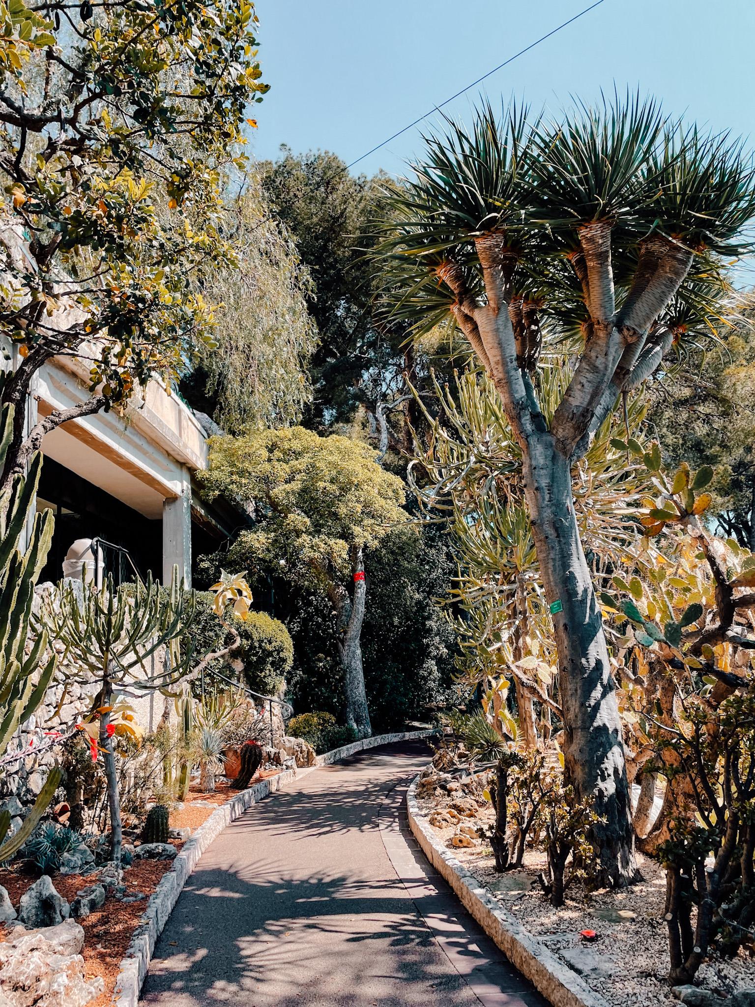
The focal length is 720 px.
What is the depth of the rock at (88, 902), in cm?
509.8
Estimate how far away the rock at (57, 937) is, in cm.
425.0
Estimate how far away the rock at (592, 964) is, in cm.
403.9
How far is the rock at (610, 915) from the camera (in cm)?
477.0
